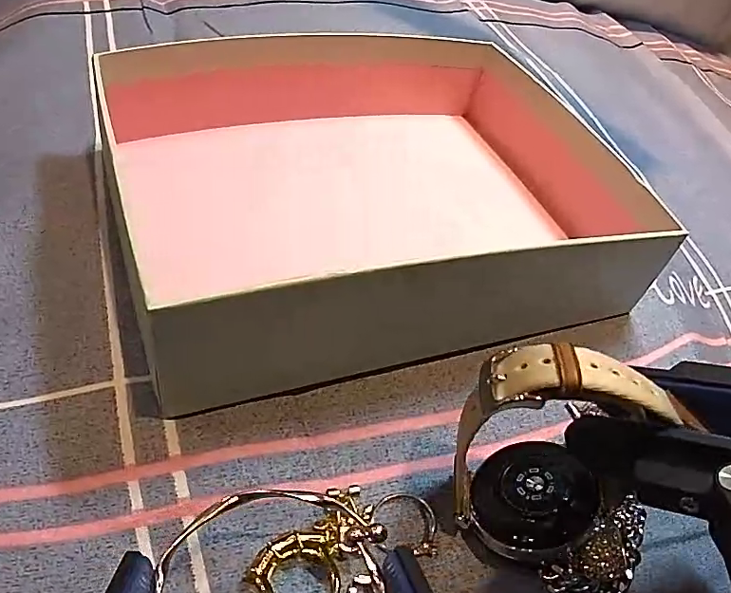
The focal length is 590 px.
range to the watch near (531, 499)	0.160 metres
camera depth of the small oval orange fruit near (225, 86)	no small oval orange fruit in this image
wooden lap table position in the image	not in this picture
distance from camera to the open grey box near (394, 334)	0.175 metres
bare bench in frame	NO
